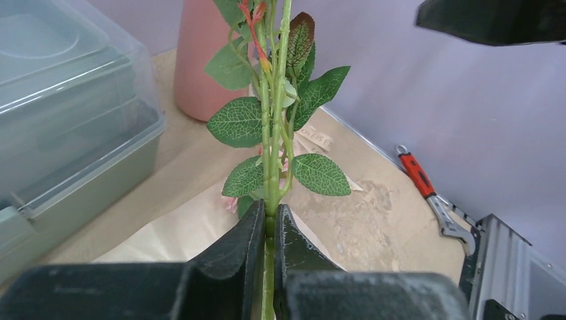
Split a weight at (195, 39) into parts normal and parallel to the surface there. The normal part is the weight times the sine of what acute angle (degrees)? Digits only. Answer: 6
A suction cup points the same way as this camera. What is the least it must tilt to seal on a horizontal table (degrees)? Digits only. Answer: 40
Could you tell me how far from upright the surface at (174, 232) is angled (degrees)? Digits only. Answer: 86
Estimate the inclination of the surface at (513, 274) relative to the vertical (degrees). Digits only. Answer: 87
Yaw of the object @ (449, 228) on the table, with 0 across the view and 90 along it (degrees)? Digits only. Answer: 63
